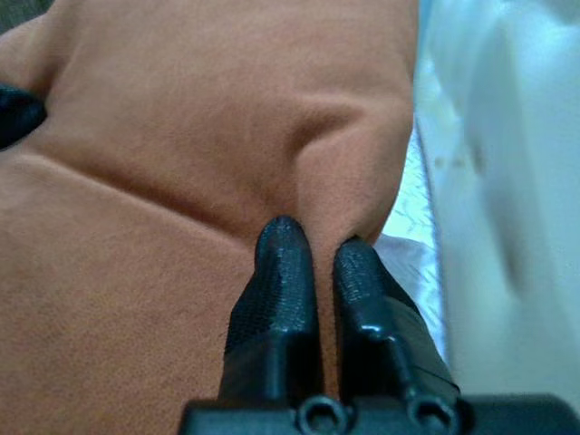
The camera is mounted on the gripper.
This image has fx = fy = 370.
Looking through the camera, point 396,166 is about 10.2 cm away.
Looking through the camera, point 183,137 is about 12.5 cm away.
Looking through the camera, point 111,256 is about 11.3 cm away.
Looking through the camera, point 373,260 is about 7.4 cm away.
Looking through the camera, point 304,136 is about 11.0 cm away.
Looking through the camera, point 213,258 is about 11.1 cm away.
